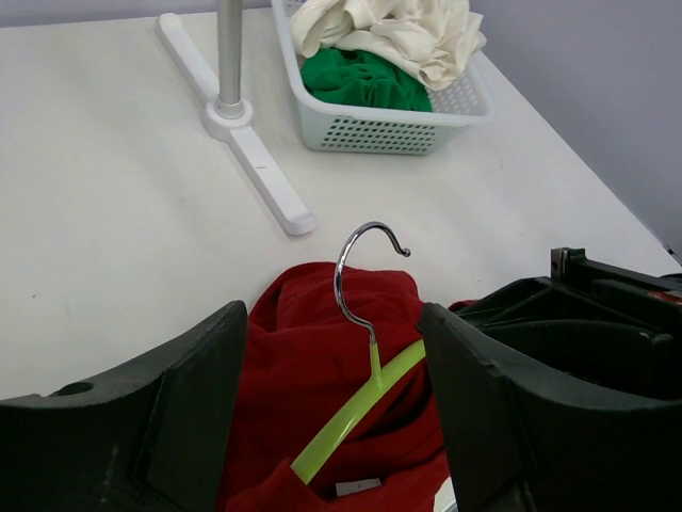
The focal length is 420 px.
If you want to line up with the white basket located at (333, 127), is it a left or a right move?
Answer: left
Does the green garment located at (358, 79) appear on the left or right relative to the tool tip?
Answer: right
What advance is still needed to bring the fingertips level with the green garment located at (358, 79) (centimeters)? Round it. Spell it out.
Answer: thirty-seven centimetres
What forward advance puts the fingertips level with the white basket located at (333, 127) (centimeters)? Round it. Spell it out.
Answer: thirty-five centimetres
